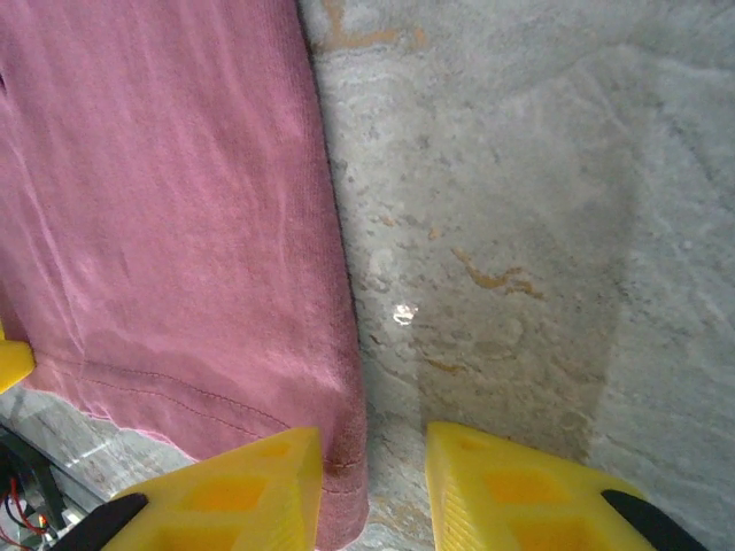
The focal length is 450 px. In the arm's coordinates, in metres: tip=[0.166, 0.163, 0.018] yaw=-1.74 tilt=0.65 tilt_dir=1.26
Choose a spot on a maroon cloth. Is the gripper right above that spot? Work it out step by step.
Maroon cloth: pixel (175, 274)
Where the gripper would land: (393, 426)
Gap right in the picture ≈ -0.070 m
Gap up in the picture ≈ 0.023 m
Picture right, in the arm's axes = (cos(yaw), sin(yaw)) = (cos(-1.74), sin(-1.74)) = (-0.168, -0.986)
Picture up, in the arm's axes = (-sin(yaw), cos(yaw)) = (0.986, -0.168)
Move = gap right * picture right + gap up * picture up = -0.070 * (-0.168, -0.986) + 0.023 * (0.986, -0.168) = (0.034, 0.065) m
New position = tip + move = (0.166, 0.163) + (0.034, 0.065) = (0.200, 0.228) m
Distance to move = sqrt(0.034^2 + 0.065^2) = 0.073 m
Lined up (within 0.02 m)? 0.073 >= 0.02, so no
